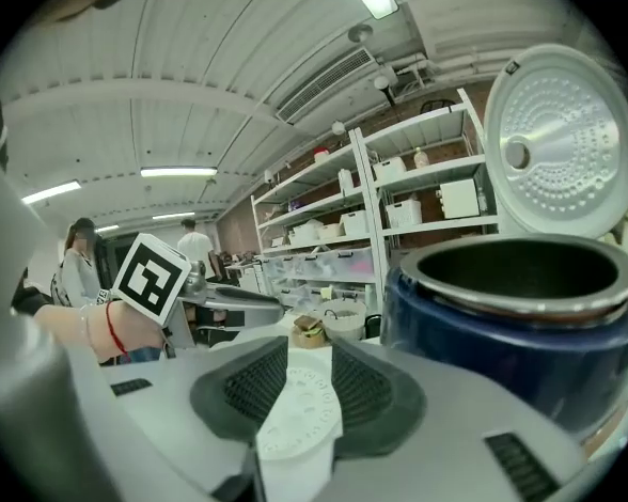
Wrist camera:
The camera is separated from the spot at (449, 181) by 124.9 cm.
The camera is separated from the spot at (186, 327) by 12.1 cm.
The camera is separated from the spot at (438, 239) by 146.9 cm.
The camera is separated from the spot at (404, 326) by 10.1 cm.
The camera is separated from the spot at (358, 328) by 121.8 cm.
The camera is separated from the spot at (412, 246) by 166.0 cm.
